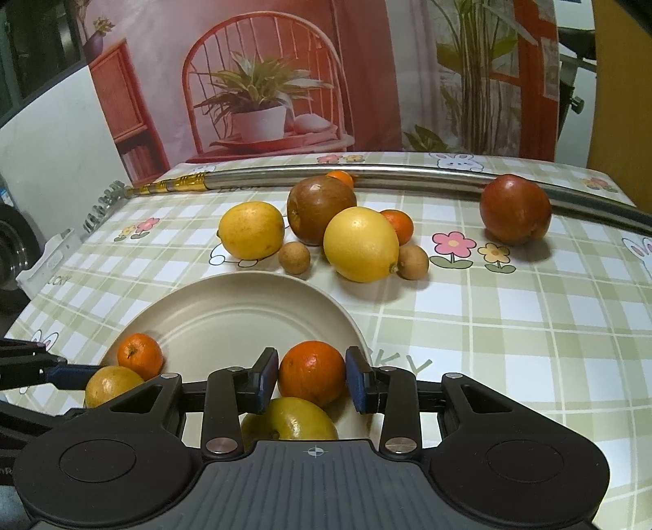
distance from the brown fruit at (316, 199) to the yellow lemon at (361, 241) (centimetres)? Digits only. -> 6.3
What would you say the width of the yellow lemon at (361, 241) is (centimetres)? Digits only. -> 5.7
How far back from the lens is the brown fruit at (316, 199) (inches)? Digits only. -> 9.9
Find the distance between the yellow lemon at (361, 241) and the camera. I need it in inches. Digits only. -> 8.5
